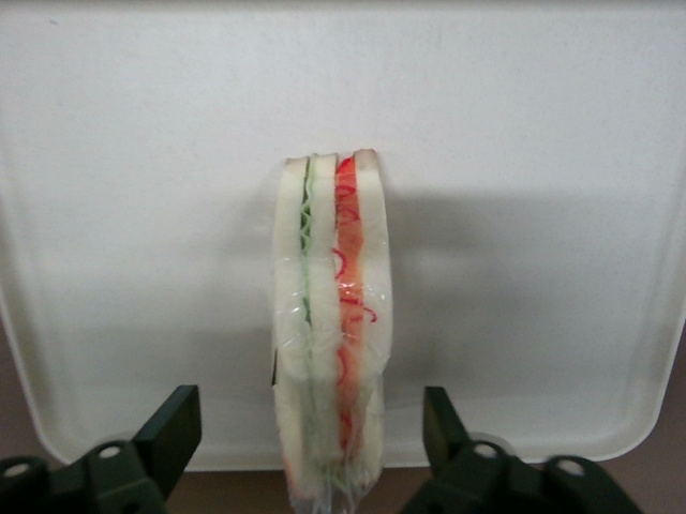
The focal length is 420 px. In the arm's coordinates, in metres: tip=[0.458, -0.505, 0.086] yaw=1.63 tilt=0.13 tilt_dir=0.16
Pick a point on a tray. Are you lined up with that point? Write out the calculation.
Tray: at (161, 214)
Going straight down, the gripper lands at: (315, 395)
Gap right in the image ≈ -0.083 m
Gap up in the image ≈ 0.059 m
Image right, in the arm's axes = (cos(yaw), sin(yaw)) = (cos(1.63), sin(1.63)) = (-0.059, 0.998)
Image up, in the arm's axes = (-sin(yaw), cos(yaw)) = (-0.998, -0.059)
Move = gap right · image right + gap up · image up = -0.083 · (-0.059, 0.998) + 0.059 · (-0.998, -0.059) = (-0.054, -0.086) m
New position = tip + move = (0.458, -0.505) + (-0.054, -0.086) = (0.404, -0.591) m
Distance to move = √((-0.054)² + (-0.086)²) = 0.102 m
Lined up (within 0.02 m)? 0.102 ≥ 0.02, so no
